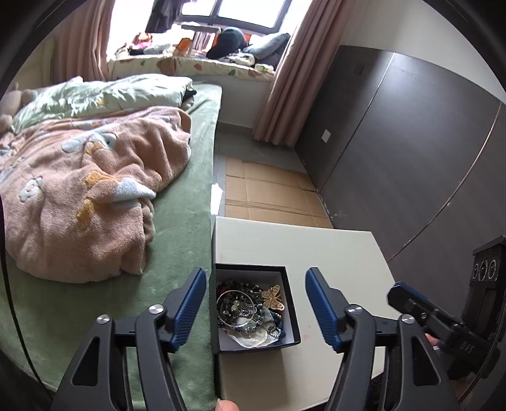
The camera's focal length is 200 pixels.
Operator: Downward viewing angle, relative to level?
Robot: roughly 40 degrees
